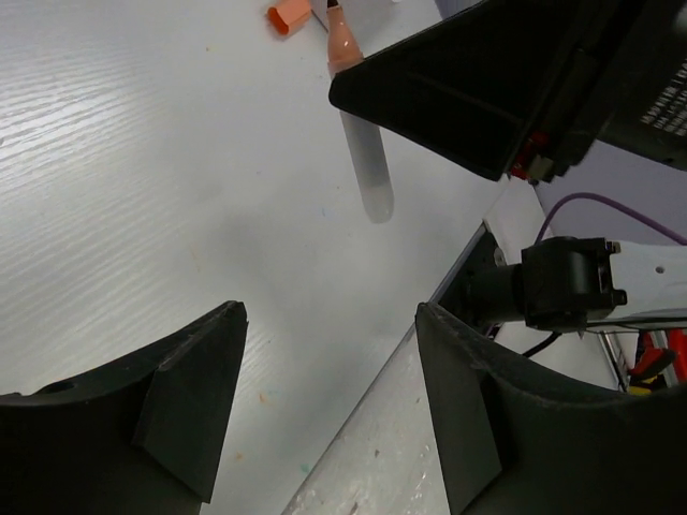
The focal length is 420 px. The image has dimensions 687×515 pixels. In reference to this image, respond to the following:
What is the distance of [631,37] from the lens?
12.8 cm

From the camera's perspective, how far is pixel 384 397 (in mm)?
366

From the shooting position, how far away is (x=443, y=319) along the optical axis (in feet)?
0.395

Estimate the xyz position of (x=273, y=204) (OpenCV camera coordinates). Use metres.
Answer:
(-0.055, -0.044, 0.314)

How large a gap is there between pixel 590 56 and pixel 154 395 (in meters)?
0.161

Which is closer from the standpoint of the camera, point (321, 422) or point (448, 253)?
point (321, 422)

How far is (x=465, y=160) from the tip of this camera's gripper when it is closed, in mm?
79

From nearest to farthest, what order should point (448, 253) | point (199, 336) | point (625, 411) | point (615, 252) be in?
1. point (625, 411)
2. point (199, 336)
3. point (615, 252)
4. point (448, 253)

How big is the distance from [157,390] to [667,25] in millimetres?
171

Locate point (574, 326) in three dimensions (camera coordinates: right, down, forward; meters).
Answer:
(0.208, 0.058, 0.381)

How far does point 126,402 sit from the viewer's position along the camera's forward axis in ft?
0.234

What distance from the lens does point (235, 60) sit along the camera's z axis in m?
0.310

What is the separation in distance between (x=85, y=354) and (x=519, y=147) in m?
0.225

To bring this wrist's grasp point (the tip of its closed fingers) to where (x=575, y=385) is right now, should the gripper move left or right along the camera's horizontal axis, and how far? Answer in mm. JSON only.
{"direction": "right", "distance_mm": 47}

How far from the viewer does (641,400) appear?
0.134 ft

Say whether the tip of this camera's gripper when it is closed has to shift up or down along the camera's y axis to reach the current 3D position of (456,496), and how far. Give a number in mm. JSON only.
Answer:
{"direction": "down", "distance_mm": 40}

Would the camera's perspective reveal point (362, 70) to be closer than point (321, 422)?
Yes

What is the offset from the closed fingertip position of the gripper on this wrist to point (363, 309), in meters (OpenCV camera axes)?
(0.020, 0.024, 0.216)

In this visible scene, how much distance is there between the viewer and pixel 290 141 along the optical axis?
335 mm

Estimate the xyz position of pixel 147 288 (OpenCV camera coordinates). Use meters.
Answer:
(-0.115, 0.014, 0.240)

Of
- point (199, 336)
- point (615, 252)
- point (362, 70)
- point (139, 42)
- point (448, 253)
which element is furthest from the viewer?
point (448, 253)

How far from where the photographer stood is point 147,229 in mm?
245

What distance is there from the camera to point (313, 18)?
0.379 m

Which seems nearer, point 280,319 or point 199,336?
point 199,336

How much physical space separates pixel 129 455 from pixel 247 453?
0.710ft

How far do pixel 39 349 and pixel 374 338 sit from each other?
0.242 metres
